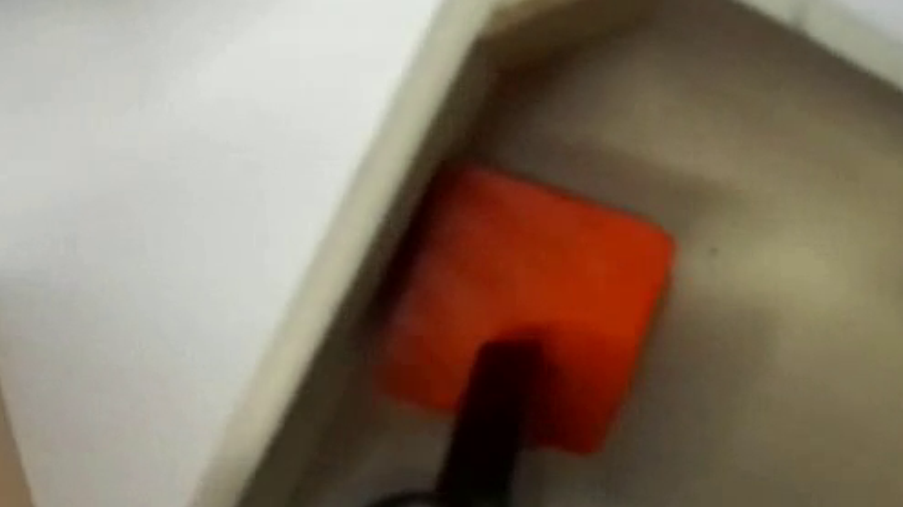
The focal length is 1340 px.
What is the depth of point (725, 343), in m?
0.195
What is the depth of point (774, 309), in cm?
19.5
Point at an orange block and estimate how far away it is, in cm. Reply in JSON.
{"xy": [544, 279], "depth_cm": 17.4}
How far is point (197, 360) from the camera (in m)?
0.192
